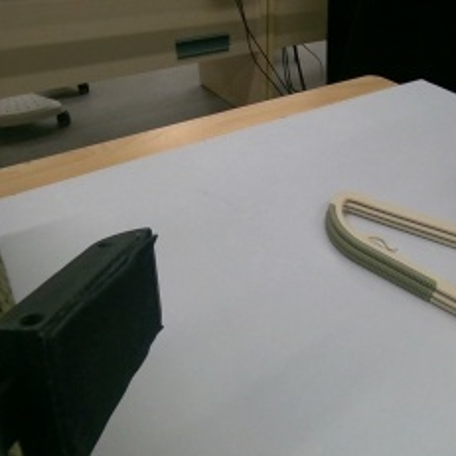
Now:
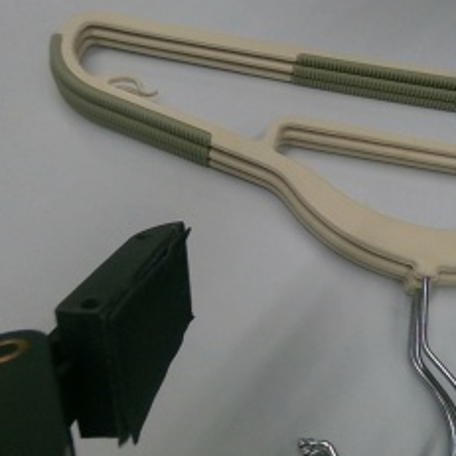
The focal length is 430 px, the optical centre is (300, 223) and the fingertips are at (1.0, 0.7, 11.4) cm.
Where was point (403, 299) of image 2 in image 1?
out of view
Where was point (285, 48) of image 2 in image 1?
out of view
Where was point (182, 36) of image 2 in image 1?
[408, 215]
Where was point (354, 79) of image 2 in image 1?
out of view
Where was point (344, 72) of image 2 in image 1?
out of view
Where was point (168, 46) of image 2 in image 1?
[399, 220]
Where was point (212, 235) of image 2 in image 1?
[433, 352]
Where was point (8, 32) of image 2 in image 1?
[294, 196]
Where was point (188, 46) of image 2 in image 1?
[411, 222]
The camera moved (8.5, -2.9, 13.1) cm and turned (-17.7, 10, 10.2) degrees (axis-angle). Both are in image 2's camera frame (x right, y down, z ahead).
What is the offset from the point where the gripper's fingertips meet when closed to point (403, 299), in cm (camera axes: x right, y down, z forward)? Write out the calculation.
Match in image 1: out of view, so can't triangulate
Estimated depth ≈ 17.3 cm
Right of the camera = (x − centre x) × depth / focal length = (403 − 300) × 17.3 / 430 = 4.1 cm
Down from the camera = (y − centre y) × depth / focal length = (299 − 223) × 17.3 / 430 = 3.1 cm
Offset = (right, down, depth) − fingertips = (4.1, 3.1, 17.3) − (1.0, 0.7, 11.4) = (3.1, 2.4, 5.9) cm
Is that point where the fingertips would close? no
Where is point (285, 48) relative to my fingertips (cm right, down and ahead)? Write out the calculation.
Match in image 1: out of view, so can't triangulate
Estimated depth ≈ 24.5 cm
Right of the camera = (x − centre x) × depth / focal length = (285 − 300) × 24.5 / 430 = -0.9 cm
Down from the camera = (y − centre y) × depth / focal length = (48 − 223) × 24.5 / 430 = -10.0 cm
Offset = (right, down, depth) − fingertips = (-0.9, -10.0, 24.5) − (1.0, 0.7, 11.4) = (-1.9, -10.7, 13.1) cm
Is that point where the fingertips would close? no
